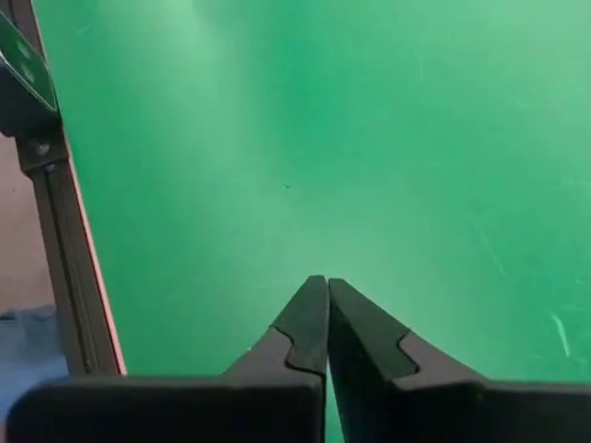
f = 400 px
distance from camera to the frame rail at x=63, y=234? The frame rail at x=63, y=234 sits about 19.3 cm away.
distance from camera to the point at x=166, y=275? The point at x=166, y=275 sits about 17.7 cm away.
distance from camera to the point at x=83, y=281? The point at x=83, y=281 sits about 18.0 cm away.
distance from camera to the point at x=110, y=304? The point at x=110, y=304 sits about 17.2 cm away.
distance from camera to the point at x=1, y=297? The point at x=1, y=297 sits about 103.7 cm away.
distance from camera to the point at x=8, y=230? The point at x=8, y=230 sits about 112.2 cm away.
